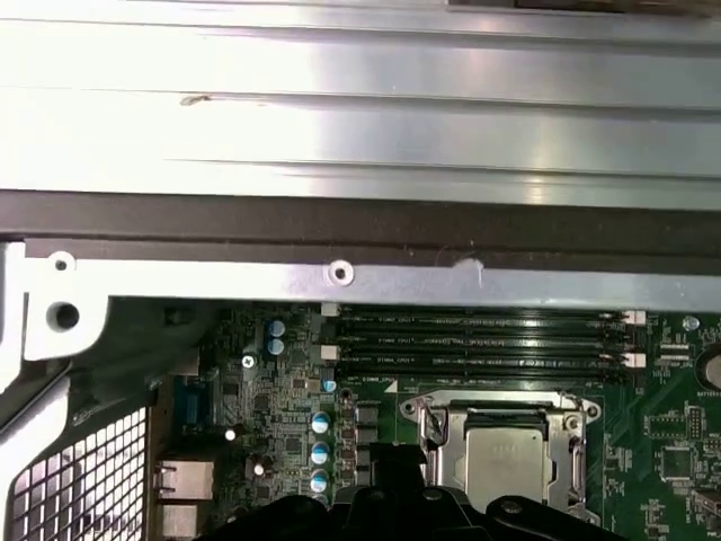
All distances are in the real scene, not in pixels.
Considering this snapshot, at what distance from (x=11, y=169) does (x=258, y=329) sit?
17.8 cm

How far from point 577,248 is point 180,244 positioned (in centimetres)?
7.1

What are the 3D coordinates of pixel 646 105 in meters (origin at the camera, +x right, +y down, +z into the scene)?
(0.168, -0.101, 0.260)

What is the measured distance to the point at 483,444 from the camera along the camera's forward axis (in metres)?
0.218

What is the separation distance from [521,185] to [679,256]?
7.76 inches

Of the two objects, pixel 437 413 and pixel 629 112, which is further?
pixel 629 112

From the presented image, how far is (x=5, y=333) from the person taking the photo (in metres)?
0.080

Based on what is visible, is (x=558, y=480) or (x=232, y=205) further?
(x=558, y=480)

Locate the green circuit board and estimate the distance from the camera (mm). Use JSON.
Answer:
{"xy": [665, 452], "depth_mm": 227}

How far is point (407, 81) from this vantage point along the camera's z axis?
258 mm

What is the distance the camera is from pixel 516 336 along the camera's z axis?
0.226 metres

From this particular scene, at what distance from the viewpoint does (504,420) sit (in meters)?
0.222

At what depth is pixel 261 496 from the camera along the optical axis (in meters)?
0.222

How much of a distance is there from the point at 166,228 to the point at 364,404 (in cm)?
16.7

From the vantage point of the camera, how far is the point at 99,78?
255 millimetres

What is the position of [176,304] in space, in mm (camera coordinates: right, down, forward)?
(-60, 9, 144)

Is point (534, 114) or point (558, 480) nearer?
point (558, 480)

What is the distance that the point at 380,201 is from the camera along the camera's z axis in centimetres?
8.0
